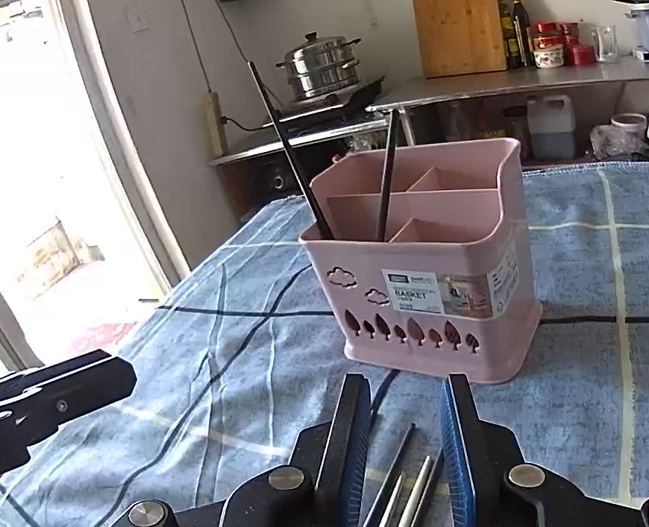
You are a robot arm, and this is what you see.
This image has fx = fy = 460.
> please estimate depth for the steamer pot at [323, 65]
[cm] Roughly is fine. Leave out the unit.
140
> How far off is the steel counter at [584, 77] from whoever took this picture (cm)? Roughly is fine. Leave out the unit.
100
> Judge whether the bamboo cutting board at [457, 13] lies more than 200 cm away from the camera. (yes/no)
No.
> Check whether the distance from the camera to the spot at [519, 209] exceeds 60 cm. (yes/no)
No.
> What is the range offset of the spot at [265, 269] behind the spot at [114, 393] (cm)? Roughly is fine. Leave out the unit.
38
